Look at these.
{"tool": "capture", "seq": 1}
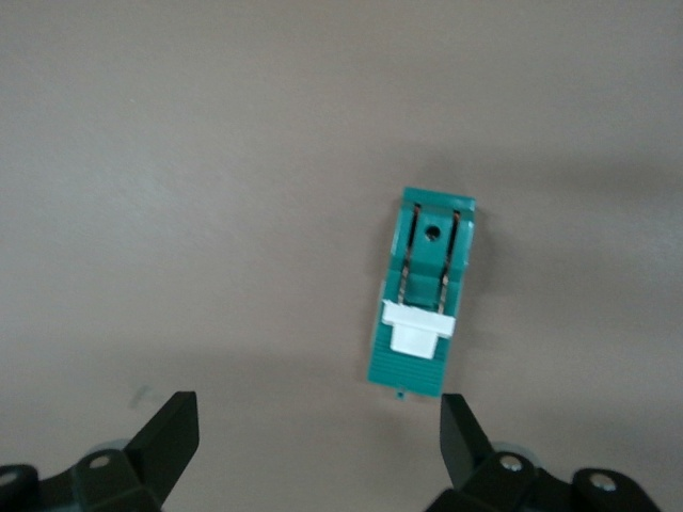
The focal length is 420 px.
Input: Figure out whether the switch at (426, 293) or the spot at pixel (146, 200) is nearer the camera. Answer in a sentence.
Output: Comparing how far the spot at pixel (146, 200) and the switch at (426, 293) are from the camera, the nearer is the switch at (426, 293).
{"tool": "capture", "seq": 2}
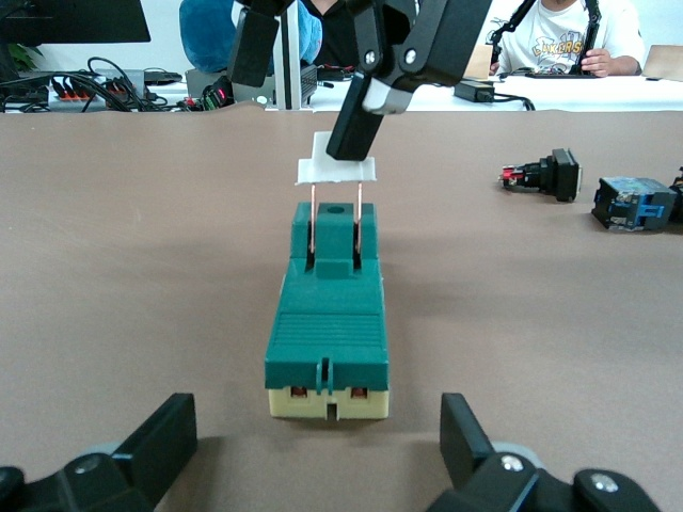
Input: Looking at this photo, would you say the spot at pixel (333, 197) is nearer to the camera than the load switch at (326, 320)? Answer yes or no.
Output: no
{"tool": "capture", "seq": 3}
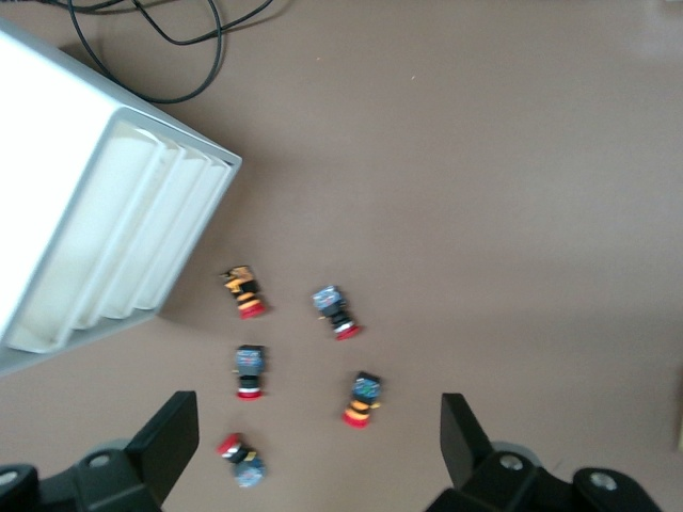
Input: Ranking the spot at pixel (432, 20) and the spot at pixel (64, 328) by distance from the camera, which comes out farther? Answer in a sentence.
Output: Measured from the camera, the farther of the spot at pixel (432, 20) and the spot at pixel (64, 328) is the spot at pixel (432, 20).
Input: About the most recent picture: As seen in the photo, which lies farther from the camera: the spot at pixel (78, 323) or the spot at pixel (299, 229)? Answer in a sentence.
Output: For the spot at pixel (78, 323) versus the spot at pixel (299, 229), the deeper object is the spot at pixel (299, 229).
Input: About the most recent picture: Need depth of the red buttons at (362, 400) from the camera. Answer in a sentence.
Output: The estimated depth of the red buttons at (362, 400) from the camera is 59 centimeters.
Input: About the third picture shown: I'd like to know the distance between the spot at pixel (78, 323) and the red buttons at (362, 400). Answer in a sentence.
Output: The Euclidean distance from the spot at pixel (78, 323) to the red buttons at (362, 400) measures 38 centimeters.
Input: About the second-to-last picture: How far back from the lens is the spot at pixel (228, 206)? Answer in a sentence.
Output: Relative to the camera, the spot at pixel (228, 206) sits at a depth of 33 centimeters.
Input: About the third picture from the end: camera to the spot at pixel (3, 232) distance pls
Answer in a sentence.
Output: The z-distance from the camera to the spot at pixel (3, 232) is 32 centimeters.
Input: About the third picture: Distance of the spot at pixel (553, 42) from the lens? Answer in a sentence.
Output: Along the camera's viewing axis, the spot at pixel (553, 42) is 56 centimeters out.
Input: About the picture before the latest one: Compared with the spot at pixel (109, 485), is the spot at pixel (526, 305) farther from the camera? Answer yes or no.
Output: yes
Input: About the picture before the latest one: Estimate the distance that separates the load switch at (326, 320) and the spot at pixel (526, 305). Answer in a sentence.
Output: The distance from the load switch at (326, 320) to the spot at pixel (526, 305) is 12 centimeters.
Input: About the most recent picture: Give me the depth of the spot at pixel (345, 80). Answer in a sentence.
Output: The depth of the spot at pixel (345, 80) is 59 centimeters.
